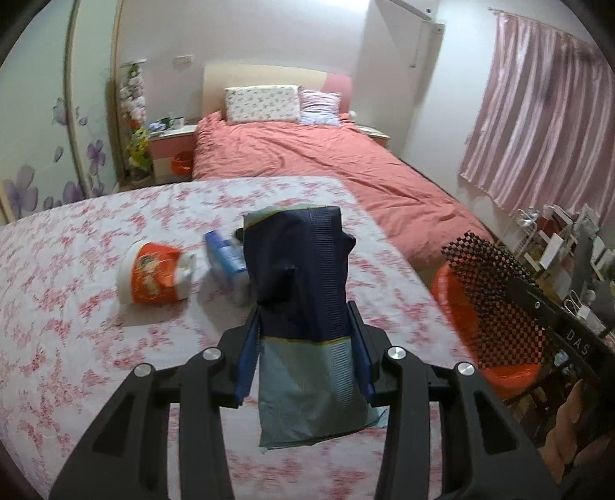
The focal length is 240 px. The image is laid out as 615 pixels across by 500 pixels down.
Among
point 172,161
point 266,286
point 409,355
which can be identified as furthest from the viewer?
point 172,161

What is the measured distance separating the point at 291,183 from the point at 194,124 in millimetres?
1891

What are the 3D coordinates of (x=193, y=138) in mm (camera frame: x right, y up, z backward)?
(-915, 903, -1612)

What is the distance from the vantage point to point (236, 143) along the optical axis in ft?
4.430

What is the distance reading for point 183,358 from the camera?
187mm

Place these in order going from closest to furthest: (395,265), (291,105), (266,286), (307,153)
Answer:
1. (266,286)
2. (395,265)
3. (307,153)
4. (291,105)

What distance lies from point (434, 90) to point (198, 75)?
267.7 centimetres

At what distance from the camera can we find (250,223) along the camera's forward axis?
0.104 metres

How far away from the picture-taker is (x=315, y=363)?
0.083 metres

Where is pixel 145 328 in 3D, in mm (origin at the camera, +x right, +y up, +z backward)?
(-169, -81, -198)

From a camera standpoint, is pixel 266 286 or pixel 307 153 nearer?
pixel 266 286

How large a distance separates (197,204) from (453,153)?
2869 millimetres

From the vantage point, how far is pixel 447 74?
191.9cm

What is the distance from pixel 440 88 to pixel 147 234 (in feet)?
10.665

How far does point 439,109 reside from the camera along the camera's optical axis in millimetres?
2225

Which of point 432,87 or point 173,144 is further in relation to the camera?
point 432,87

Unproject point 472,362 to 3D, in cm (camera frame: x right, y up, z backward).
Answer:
(20.8, -14.1, -22.2)

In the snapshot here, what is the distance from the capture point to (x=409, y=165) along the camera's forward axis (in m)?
2.914

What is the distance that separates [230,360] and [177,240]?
0.282 m

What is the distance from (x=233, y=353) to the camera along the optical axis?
7.6 centimetres

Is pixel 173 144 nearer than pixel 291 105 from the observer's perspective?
Yes

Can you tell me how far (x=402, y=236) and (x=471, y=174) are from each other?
201.5 cm

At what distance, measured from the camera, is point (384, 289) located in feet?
0.971
